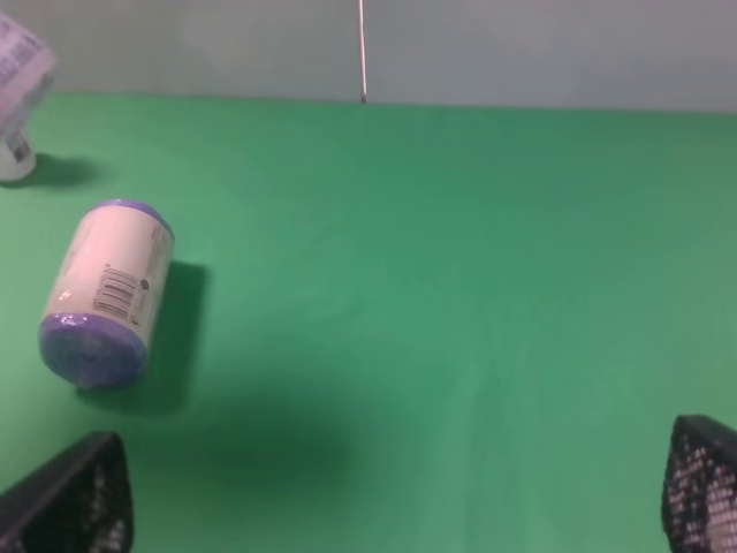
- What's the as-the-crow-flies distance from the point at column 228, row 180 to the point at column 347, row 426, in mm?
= 260
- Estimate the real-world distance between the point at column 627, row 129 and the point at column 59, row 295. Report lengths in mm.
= 492
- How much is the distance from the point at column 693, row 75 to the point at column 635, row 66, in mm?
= 54
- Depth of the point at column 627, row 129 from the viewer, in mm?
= 639
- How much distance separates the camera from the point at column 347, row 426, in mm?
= 421
